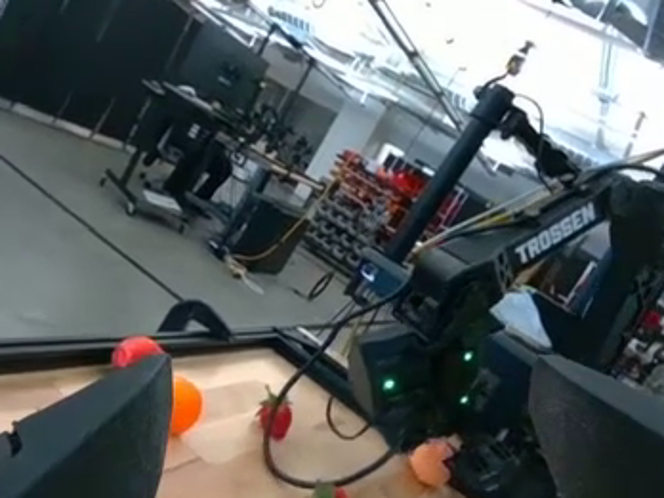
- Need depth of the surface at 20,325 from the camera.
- approx. 2.10 meters
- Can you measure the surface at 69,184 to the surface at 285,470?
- approx. 3.85 meters
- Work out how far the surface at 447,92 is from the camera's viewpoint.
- approx. 4.82 meters
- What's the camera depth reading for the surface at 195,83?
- approx. 4.76 meters
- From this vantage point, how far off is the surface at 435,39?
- approx. 4.74 meters
